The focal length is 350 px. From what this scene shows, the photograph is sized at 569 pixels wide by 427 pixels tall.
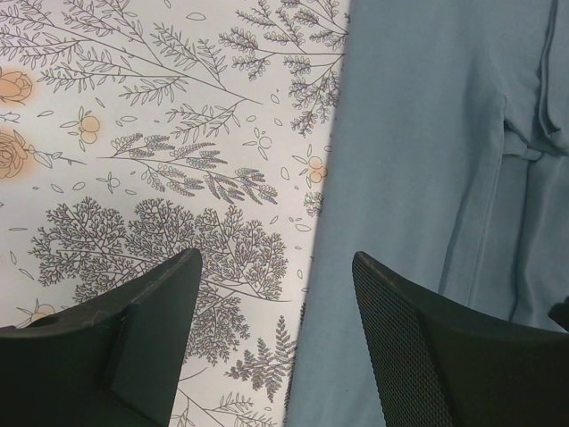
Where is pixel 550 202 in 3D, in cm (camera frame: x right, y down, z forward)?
(21.8, -0.9, 28.8)

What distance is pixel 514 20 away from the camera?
10.71 inches

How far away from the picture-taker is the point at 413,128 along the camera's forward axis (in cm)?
25.5

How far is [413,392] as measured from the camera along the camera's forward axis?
0.271 ft

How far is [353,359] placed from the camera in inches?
10.03

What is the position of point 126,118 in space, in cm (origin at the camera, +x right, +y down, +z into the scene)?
(-9.6, -5.8, 20.9)

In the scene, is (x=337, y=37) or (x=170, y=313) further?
(x=337, y=37)

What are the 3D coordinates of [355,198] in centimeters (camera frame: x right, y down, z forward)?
(5.0, -1.0, 24.7)

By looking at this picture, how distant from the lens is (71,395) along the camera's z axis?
6.0 cm

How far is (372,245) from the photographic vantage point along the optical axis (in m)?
0.253

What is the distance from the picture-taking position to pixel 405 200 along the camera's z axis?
0.843ft

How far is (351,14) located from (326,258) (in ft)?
0.552

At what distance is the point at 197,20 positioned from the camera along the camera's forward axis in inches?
8.51

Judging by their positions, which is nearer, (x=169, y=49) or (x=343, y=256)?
(x=169, y=49)

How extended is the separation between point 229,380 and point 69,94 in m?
0.206

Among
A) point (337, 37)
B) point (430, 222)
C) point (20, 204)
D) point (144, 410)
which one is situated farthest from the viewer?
point (430, 222)

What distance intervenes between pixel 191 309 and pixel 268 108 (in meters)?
0.144

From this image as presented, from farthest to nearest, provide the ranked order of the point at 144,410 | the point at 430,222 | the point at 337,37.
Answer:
1. the point at 430,222
2. the point at 337,37
3. the point at 144,410

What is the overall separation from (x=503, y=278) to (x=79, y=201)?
1.027 feet

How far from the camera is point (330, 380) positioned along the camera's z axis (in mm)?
251

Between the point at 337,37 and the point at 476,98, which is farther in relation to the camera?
the point at 476,98

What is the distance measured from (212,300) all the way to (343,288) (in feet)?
0.301

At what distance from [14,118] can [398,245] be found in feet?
0.846
